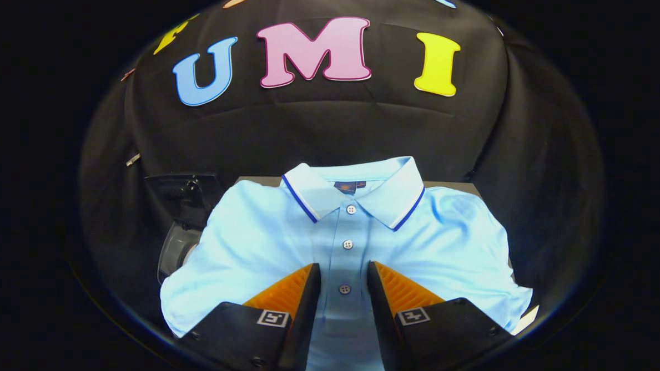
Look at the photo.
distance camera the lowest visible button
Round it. Roughly 11 cm.
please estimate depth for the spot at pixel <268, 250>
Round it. Roughly 15 cm.
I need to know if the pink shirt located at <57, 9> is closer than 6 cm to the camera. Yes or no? No pink shirt visible.
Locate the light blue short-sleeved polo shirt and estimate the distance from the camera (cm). <251, 247>, 15 cm
